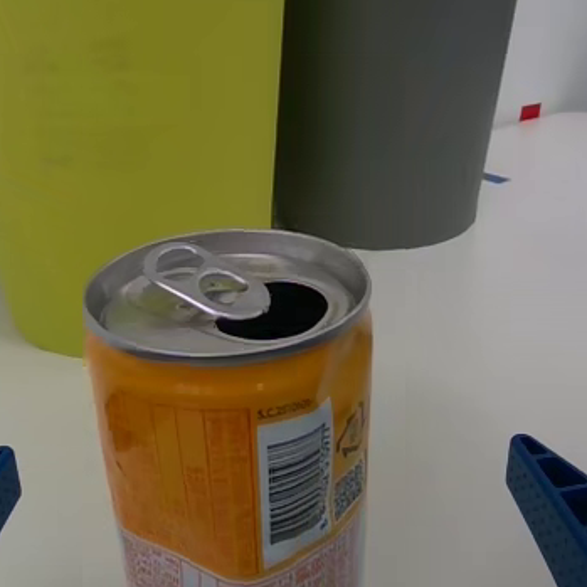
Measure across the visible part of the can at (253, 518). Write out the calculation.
Actual span: about 5.0 cm
Edges: (116, 518), (364, 518)
Apparent span = 364 - 116 = 248 px
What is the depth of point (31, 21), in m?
0.266
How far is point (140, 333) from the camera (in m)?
0.110
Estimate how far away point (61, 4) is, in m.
0.263
